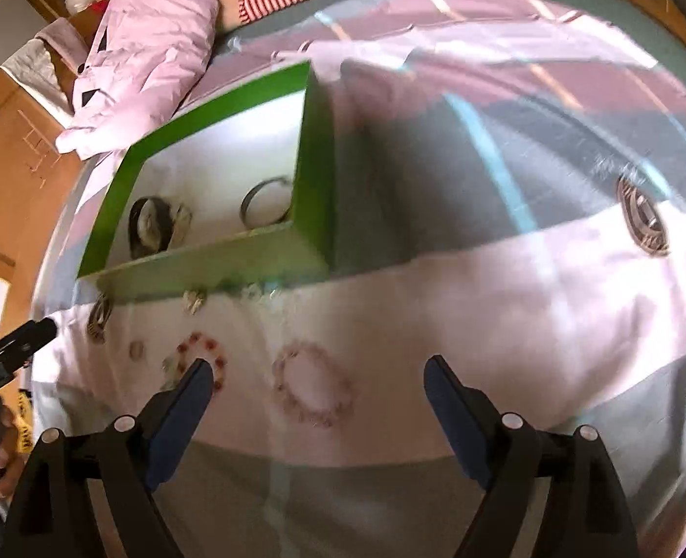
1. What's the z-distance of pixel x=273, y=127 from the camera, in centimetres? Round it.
31 cm.
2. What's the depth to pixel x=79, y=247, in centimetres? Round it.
41 cm.
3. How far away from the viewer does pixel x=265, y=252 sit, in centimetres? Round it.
19 cm.
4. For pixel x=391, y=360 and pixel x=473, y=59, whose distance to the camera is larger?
Pixel x=473, y=59.
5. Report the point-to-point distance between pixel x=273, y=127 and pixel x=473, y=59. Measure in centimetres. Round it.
27 cm.
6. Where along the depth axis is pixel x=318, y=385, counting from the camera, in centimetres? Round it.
20 cm.
